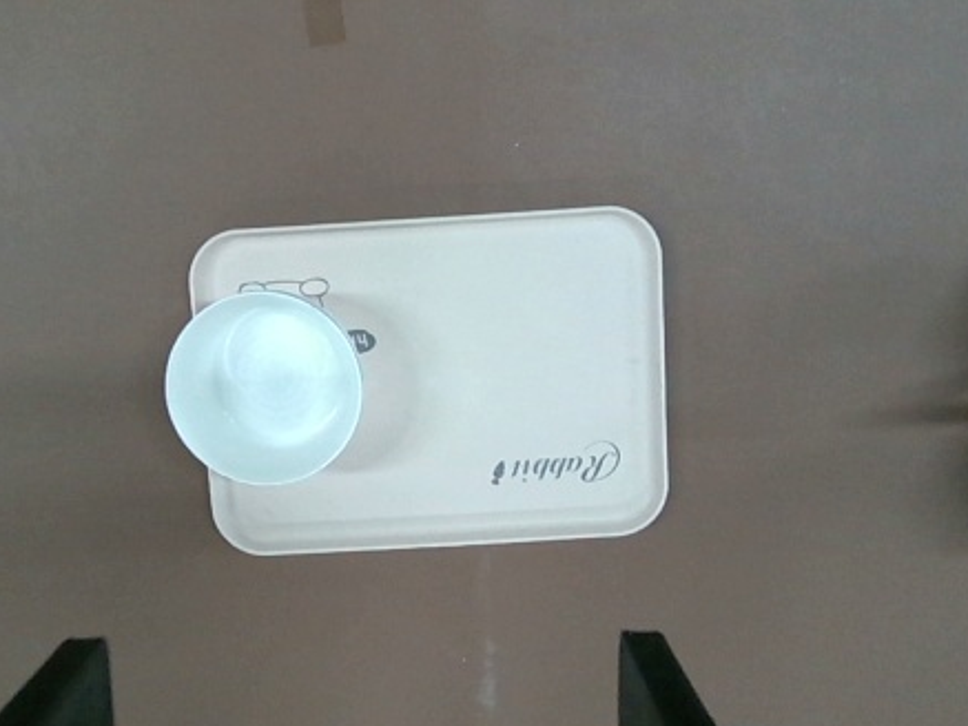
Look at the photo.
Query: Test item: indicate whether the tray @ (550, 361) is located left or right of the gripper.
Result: right
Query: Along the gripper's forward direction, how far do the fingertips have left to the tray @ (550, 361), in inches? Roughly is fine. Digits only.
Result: 16
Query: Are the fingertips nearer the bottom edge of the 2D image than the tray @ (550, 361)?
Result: yes
